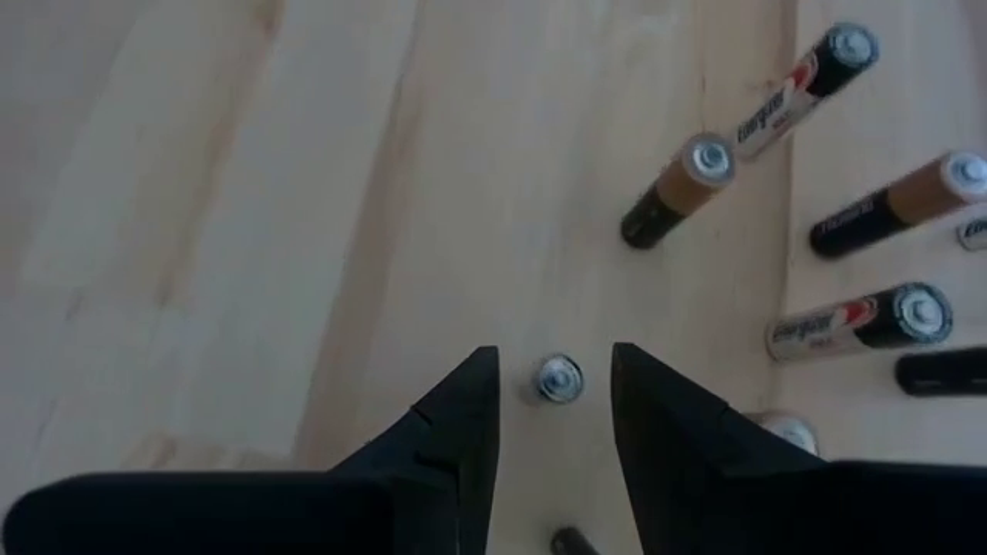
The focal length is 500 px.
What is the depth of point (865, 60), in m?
0.124
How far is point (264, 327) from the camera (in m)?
0.146
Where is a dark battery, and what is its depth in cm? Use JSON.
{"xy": [947, 372], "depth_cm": 14.0}
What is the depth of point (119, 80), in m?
0.162
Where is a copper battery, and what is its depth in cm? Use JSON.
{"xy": [944, 185], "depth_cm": 11.9}
